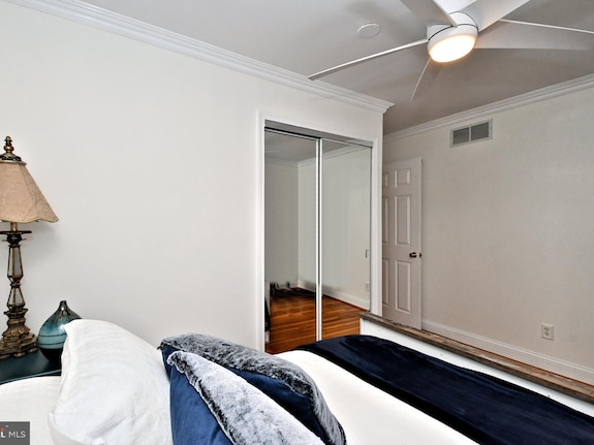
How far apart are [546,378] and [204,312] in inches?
77.1

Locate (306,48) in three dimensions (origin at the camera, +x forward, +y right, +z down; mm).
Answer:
(2206, 65, -1265)

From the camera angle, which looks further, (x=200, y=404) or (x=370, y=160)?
(x=370, y=160)

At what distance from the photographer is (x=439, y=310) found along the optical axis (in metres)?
3.83

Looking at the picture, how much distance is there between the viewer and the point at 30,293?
1.66 metres

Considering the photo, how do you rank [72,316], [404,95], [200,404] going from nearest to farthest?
[200,404]
[72,316]
[404,95]

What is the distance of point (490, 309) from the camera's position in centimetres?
336

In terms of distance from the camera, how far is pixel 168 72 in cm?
210

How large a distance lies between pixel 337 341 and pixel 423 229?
2747 millimetres

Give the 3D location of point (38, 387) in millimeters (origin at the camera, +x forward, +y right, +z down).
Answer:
(951, -829, 530)

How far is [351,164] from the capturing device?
3.25 metres

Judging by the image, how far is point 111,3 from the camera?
175 cm

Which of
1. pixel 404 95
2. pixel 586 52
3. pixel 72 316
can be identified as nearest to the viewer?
pixel 72 316

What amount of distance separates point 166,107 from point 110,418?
6.33ft

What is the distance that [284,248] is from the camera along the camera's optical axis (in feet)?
9.44

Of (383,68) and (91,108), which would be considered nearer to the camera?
(91,108)

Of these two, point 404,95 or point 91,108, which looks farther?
point 404,95

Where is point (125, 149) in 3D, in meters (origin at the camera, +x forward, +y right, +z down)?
(1.94, -1.11, -0.47)

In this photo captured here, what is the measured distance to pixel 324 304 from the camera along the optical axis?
3.09 meters

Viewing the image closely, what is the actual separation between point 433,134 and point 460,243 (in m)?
1.40

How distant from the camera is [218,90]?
2.31 meters

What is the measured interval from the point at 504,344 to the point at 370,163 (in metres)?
2.35

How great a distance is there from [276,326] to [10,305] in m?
1.97
